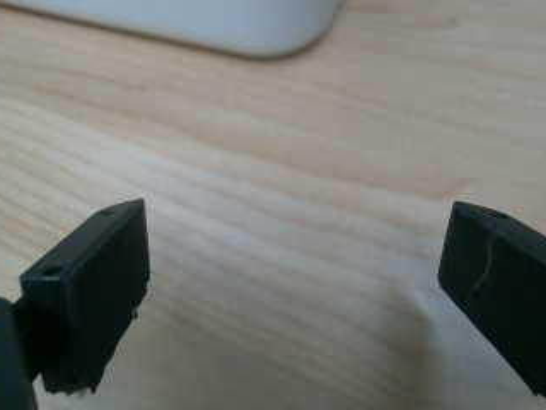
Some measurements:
(1) Would you say the spot at (417, 65) or the spot at (26, 287) is farther from the camera?
[1] the spot at (26, 287)
[2] the spot at (417, 65)
Solution: [2] the spot at (417, 65)
(2) Estimate the real-world distance between the spot at (400, 154) and the spot at (125, 275).
[1] 59mm
[2] 189mm
[3] 337mm
[4] 106mm
Solution: [4] 106mm
(3) Need depth of the spot at (29, 113) from the camera.
[1] 152mm
[2] 88mm
[3] 262mm
Solution: [1] 152mm
(4) From where this photo was taken, how far away is the spot at (82, 176)?
[1] 94mm
[2] 135mm
Solution: [2] 135mm
